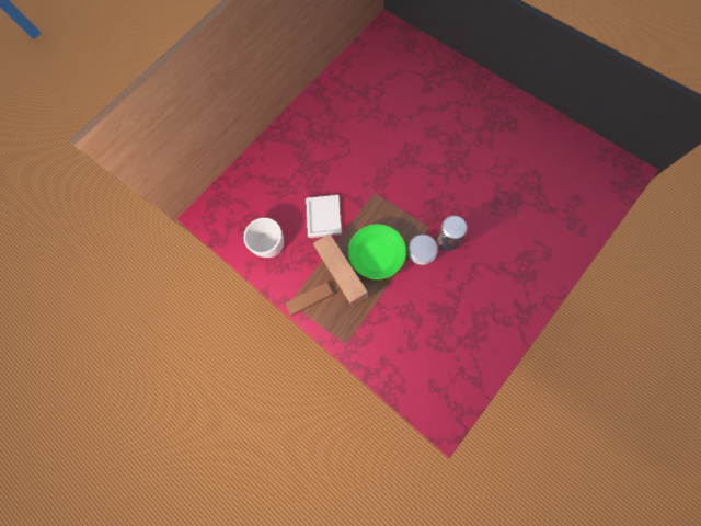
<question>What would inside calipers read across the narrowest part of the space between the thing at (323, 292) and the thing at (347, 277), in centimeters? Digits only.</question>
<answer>2.3</answer>
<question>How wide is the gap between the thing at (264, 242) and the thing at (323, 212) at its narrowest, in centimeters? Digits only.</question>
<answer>7.3</answer>
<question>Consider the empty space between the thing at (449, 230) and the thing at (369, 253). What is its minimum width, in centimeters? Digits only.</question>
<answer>9.8</answer>
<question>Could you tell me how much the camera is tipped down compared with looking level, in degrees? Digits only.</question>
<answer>73</answer>
